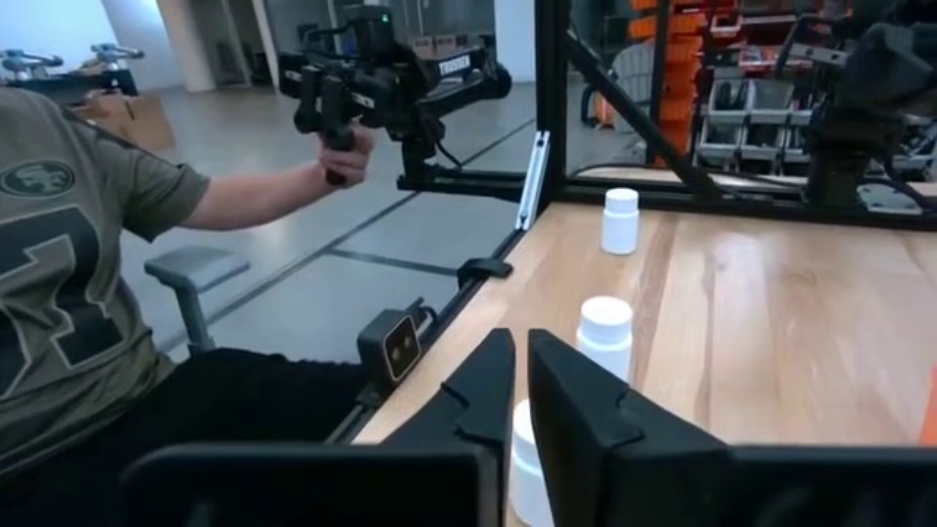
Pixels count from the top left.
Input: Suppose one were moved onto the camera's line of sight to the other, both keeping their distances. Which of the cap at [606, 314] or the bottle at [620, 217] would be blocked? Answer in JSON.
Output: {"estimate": "the bottle"}
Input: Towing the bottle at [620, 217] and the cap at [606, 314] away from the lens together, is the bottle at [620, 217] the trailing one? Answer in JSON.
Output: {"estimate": "no"}
